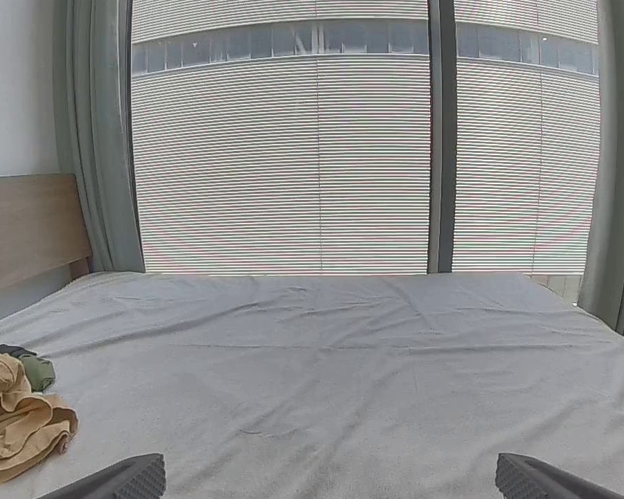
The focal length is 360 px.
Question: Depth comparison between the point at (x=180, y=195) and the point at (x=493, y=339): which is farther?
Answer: the point at (x=180, y=195)

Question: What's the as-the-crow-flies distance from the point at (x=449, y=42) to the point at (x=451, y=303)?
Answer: 3.4 feet

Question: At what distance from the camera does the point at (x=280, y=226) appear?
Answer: 5.3 feet

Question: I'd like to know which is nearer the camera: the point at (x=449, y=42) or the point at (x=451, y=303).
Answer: the point at (x=451, y=303)

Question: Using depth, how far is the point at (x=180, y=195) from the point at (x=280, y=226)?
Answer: 1.6 feet

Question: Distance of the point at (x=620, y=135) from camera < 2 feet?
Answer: no

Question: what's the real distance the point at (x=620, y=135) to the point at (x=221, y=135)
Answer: 5.7 feet

